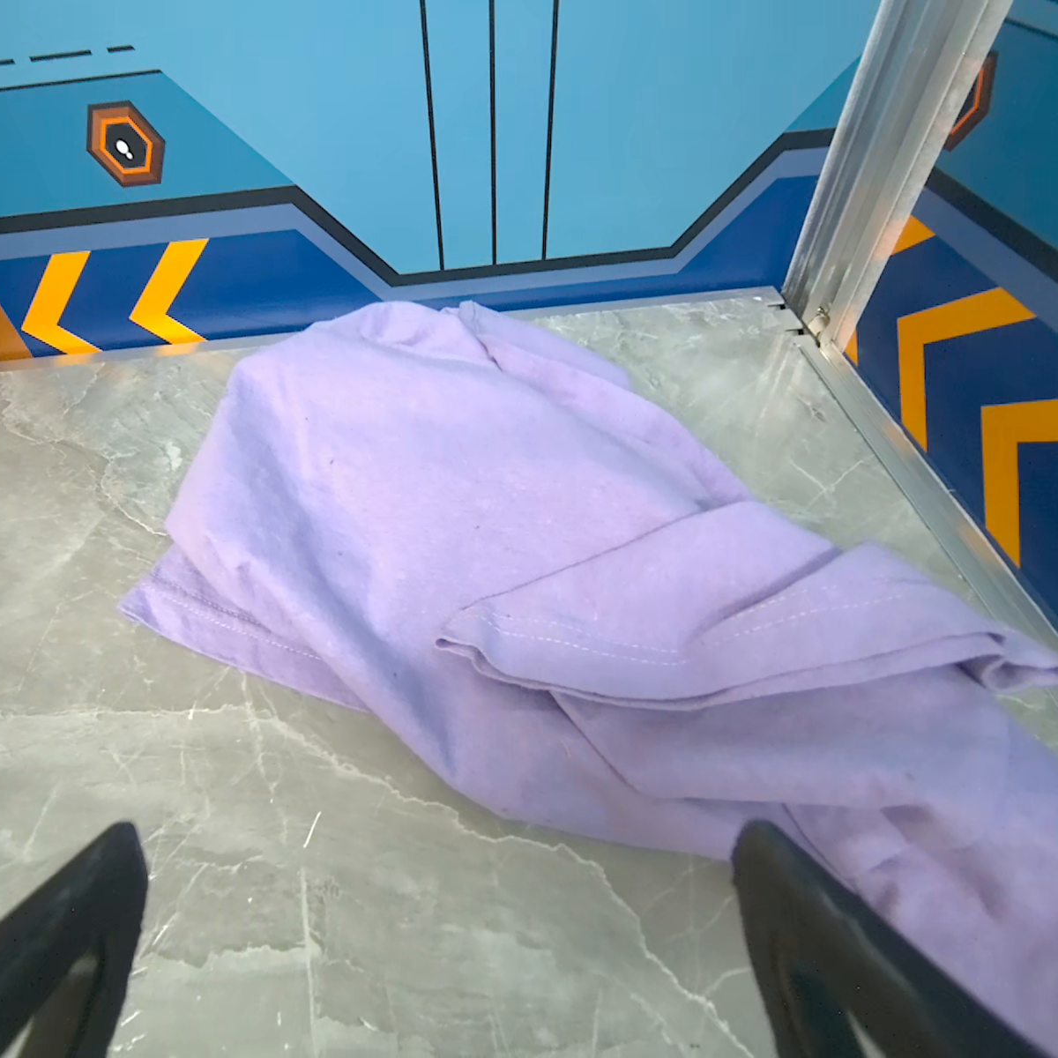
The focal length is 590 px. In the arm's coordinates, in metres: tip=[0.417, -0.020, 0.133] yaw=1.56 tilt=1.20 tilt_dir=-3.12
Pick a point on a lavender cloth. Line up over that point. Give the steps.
Lavender cloth: at (473, 548)
Where the gripper would land: (467, 967)
Offset right in the image ≈ 0.008 m
Offset up in the image ≈ 0.115 m
Image right, in the arm's axes = (cos(yaw), sin(yaw)) = (cos(1.56), sin(1.56)) = (0.011, 1.000)
Image up, in the arm's axes = (-sin(yaw), cos(yaw)) = (-1.000, 0.011)
Move = offset right * image right + offset up * image up = 0.008 * (0.011, 1.000) + 0.115 * (-1.000, 0.011) = (-0.115, 0.009) m
New position = tip + move = (0.417, -0.020) + (-0.115, 0.009) = (0.302, -0.011) m
Distance to move = sqrt((-0.115)^2 + 0.009^2) = 0.115 m
Lined up before the move (within 0.02 m)? 0.115 >= 0.02, so no
